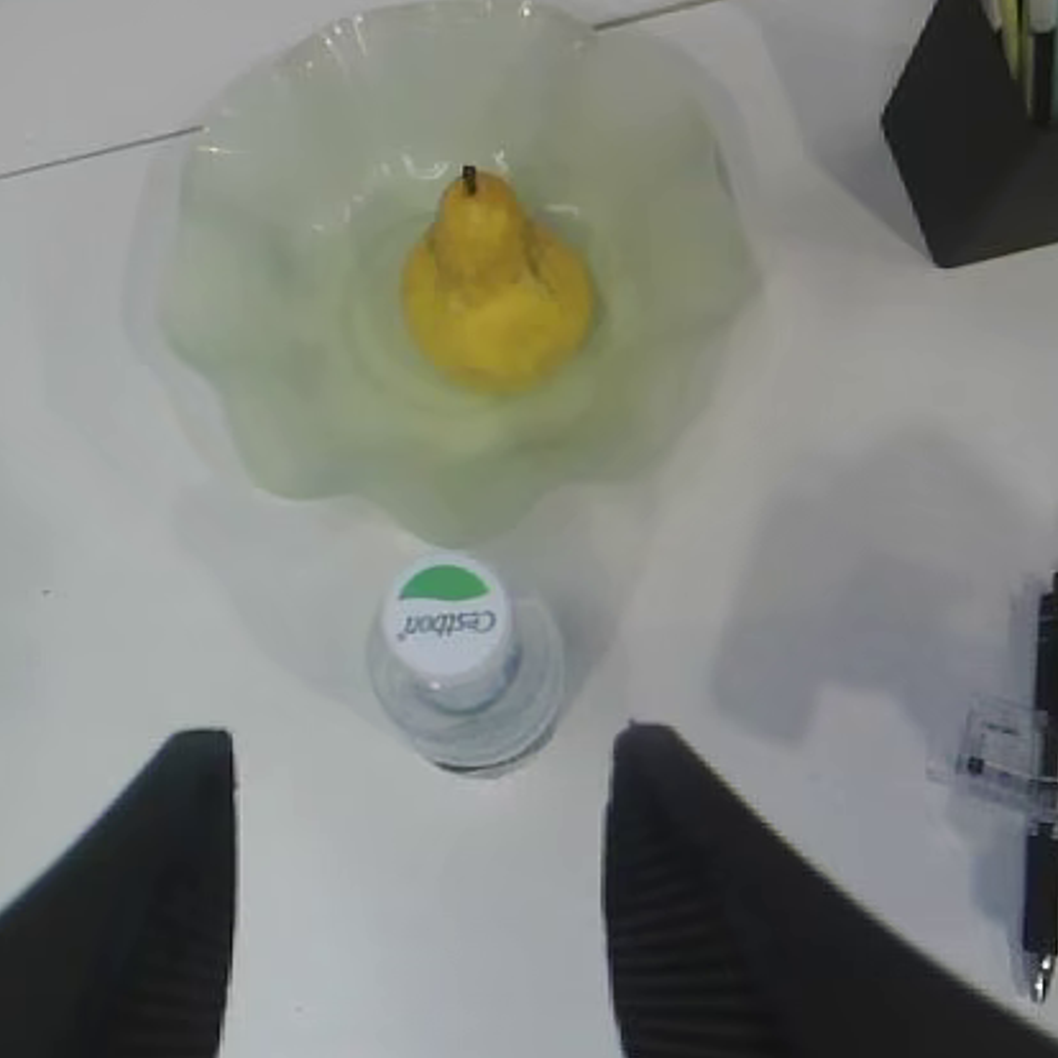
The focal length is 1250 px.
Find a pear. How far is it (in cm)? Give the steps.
Position in the image: (491, 300)
Endpoints: (427, 232), (563, 364)
Size in pixels = √((563 - 427)² + (364 - 232)²) = 190 px
Physical size ≈ 7.2 cm
Distance = focal length · physical size / size in pixels = 1250 · 7.2 / 190 = 47.4 cm
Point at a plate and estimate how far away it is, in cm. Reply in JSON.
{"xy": [264, 351], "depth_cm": 49.1}
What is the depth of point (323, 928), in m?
0.456
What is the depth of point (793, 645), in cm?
46.7
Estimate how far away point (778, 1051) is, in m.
0.073
